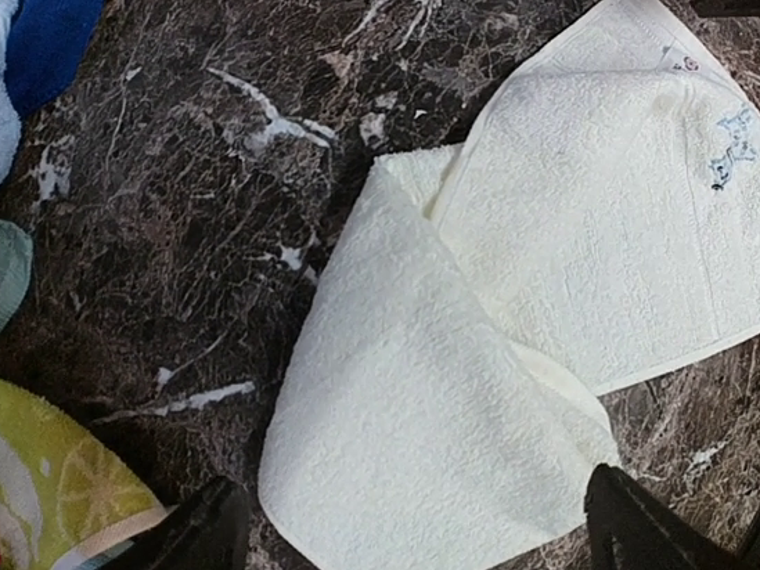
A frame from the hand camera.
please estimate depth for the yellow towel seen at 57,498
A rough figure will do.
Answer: Roughly 130 millimetres.
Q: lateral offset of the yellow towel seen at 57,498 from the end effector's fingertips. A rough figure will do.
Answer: 137 millimetres to the left.
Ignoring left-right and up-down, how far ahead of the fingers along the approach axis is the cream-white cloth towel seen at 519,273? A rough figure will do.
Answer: Roughly 114 millimetres.
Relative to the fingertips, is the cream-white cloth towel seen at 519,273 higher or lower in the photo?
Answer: Higher.
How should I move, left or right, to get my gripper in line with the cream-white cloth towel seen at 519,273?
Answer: Right.
